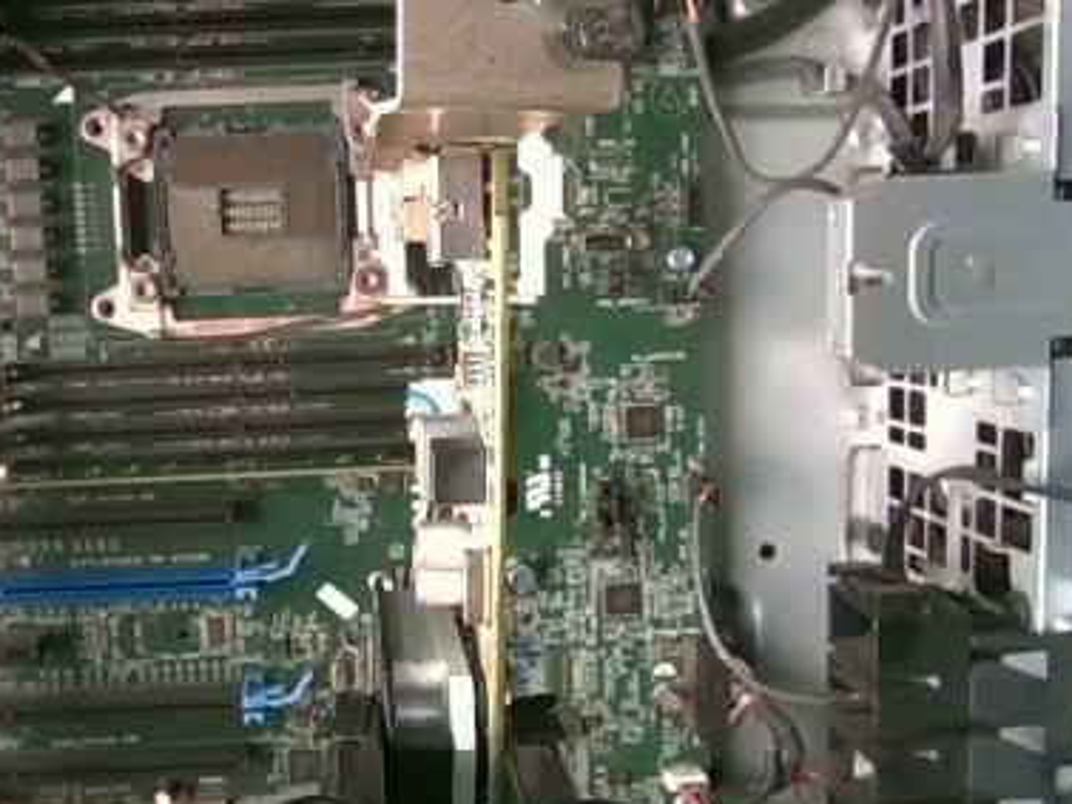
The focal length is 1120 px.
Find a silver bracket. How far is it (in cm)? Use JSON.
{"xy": [965, 271], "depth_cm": 27.7}
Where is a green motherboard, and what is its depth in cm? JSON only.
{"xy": [126, 535], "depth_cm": 35.9}
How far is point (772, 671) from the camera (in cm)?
38.4
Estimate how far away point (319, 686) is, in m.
0.366
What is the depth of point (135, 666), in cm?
36.5
